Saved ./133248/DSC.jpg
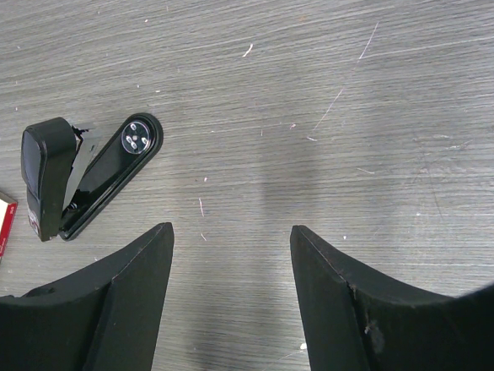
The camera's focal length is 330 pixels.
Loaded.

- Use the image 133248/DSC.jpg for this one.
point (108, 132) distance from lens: 314 mm
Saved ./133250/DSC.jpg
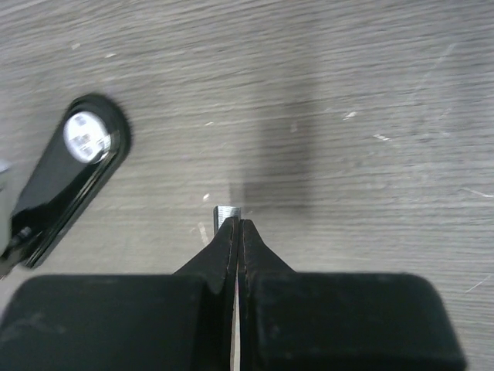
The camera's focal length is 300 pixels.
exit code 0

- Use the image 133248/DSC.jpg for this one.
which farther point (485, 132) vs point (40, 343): point (485, 132)
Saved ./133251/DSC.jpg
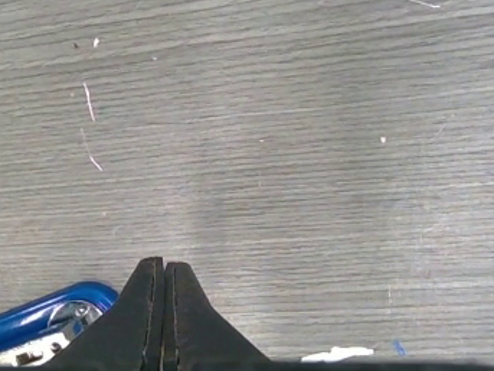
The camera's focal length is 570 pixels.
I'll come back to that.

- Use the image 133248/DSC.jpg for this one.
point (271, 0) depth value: 266 mm
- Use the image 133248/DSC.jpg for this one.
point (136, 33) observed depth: 300 mm
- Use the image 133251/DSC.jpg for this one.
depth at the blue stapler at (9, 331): 244 mm
